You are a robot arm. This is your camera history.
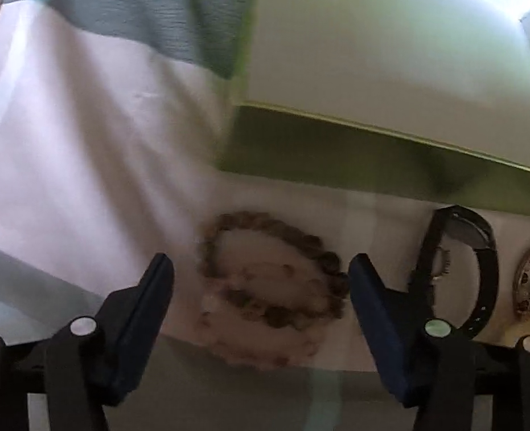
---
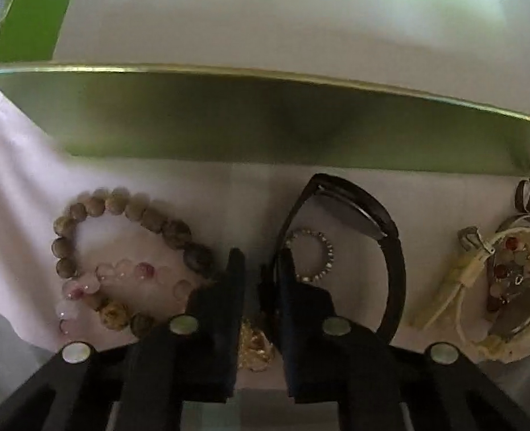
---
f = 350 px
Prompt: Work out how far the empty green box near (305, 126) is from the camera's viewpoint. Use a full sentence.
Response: From the viewpoint of this photo, the empty green box near (305, 126) is 9.9 cm away.

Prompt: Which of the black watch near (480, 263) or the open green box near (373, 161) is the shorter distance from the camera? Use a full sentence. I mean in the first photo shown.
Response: Comparing how far the black watch near (480, 263) and the open green box near (373, 161) are from the camera, the nearer is the open green box.

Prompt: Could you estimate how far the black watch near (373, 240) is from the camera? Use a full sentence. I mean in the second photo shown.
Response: The distance from the camera to the black watch near (373, 240) is 14.9 cm.

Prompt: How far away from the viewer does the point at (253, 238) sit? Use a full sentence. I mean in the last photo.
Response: In camera coordinates, the point at (253, 238) has a depth of 13.9 cm.

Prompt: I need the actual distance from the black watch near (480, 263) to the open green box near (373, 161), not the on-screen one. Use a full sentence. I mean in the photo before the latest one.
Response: Measured in 3D, the distance from the black watch near (480, 263) to the open green box near (373, 161) is 10.9 cm.

